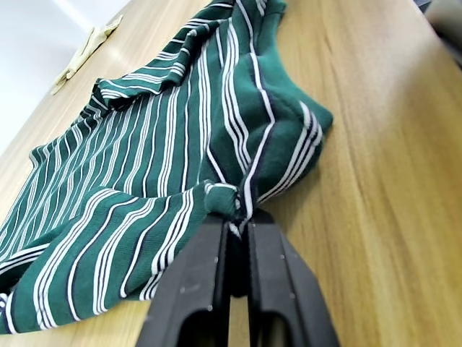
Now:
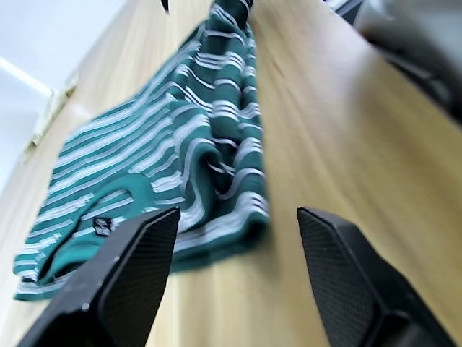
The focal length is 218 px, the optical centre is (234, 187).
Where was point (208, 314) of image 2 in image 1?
hidden
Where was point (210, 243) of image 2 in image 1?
moved
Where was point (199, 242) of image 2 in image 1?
moved
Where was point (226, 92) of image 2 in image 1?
moved
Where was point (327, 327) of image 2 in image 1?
on the gripper
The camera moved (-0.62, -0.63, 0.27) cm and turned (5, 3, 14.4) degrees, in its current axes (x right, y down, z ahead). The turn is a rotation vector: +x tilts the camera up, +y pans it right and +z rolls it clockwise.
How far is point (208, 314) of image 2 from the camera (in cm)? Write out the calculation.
Match in image 1: hidden, so can't triangulate
Depth by eye: about 12.3 cm
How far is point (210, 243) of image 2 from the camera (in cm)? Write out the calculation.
Match in image 1: it moved, so can't triangulate
Depth by eye: about 13.3 cm
